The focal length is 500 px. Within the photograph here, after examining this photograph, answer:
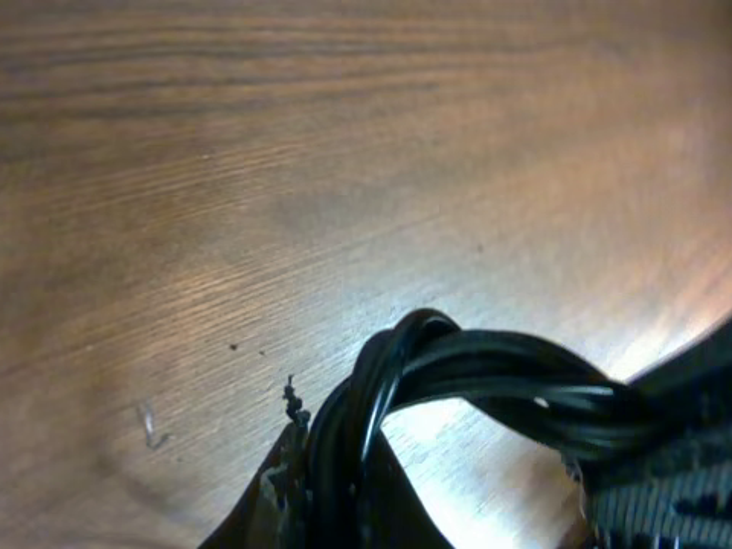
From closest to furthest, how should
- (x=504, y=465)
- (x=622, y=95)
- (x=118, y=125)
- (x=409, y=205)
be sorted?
(x=118, y=125) < (x=409, y=205) < (x=504, y=465) < (x=622, y=95)

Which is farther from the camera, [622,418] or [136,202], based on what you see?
[136,202]

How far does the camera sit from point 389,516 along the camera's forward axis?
0.062m

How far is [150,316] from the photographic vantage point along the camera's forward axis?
0.175 metres

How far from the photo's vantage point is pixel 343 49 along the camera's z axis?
23.6 centimetres

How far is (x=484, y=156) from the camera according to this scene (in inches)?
11.70

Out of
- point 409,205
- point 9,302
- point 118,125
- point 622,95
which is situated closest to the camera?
point 9,302

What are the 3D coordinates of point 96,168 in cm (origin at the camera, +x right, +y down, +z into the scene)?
(-9.3, -3.7, 16.6)

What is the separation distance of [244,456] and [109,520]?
2.02 inches

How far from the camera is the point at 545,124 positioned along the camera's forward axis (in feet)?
1.114

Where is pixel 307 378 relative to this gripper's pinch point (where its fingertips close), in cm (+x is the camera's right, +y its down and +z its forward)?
(-2.0, 1.1, 11.8)

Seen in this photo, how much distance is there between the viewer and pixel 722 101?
55.8 centimetres

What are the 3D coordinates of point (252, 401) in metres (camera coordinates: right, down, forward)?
(-0.046, 0.051, 0.197)

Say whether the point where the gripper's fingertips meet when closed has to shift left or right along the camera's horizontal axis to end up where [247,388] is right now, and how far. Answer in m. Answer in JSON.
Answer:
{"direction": "left", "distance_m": 0.042}

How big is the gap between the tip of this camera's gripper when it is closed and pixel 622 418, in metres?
0.056

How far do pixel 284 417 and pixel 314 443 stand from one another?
0.129 meters

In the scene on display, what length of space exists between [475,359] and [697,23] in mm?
605

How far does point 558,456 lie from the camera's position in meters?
0.329

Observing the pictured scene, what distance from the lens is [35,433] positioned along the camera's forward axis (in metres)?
0.151

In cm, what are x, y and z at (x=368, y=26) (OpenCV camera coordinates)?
(0.1, -12.4, 24.7)

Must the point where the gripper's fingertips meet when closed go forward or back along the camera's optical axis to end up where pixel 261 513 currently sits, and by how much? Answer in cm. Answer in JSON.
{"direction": "back", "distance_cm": 3.4}

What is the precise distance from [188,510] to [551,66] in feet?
1.135

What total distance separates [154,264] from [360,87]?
13.2cm

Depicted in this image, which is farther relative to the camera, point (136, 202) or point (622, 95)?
point (622, 95)

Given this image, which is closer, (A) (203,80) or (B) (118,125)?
(B) (118,125)

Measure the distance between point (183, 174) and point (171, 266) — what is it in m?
0.035

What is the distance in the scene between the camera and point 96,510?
0.160 m
